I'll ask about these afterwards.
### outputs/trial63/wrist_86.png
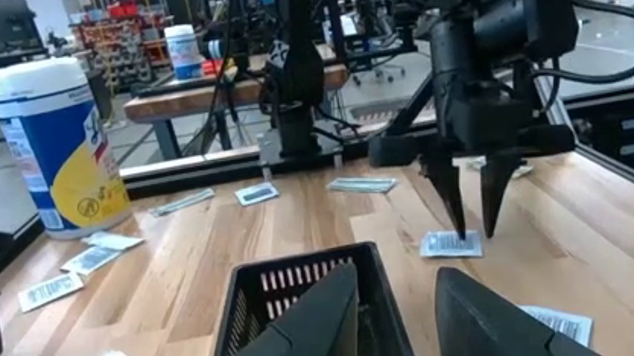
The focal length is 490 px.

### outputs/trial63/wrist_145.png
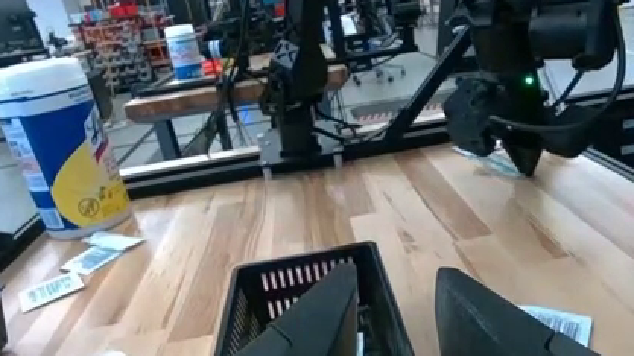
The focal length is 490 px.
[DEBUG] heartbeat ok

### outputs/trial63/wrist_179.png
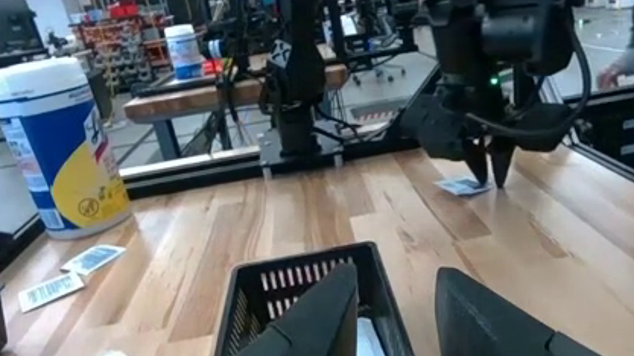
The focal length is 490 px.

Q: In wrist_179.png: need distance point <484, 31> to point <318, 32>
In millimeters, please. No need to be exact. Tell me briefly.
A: ~340 millimeters
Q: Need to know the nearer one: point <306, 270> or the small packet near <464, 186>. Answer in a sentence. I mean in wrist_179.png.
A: It's point <306, 270>.
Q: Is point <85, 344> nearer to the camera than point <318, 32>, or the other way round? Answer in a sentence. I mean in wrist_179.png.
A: That would be point <85, 344>.
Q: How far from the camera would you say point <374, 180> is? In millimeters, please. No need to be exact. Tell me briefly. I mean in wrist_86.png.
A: About 657 millimeters from the camera.
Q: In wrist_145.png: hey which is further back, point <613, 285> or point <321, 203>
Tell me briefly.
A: Looks like point <321, 203>.
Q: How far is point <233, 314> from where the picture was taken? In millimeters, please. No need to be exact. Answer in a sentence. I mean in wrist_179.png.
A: I'd estimate 339 millimeters.
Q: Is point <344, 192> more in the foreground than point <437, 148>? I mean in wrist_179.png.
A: nope
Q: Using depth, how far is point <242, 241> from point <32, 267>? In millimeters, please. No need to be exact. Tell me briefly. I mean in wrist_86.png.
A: Just about 252 millimeters.
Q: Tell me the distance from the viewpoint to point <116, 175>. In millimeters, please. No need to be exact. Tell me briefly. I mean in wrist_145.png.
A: 677 millimeters or so.
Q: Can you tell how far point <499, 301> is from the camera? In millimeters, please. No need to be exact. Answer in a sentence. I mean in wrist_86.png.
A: It's roughly 82 millimeters from the lens.
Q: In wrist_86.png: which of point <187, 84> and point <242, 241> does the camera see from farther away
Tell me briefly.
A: Point <187, 84>.
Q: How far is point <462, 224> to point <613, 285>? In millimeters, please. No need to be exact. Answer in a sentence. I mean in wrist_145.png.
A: It's about 163 millimeters.
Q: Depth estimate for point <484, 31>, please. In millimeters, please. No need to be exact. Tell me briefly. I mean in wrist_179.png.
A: 434 millimeters from the camera.
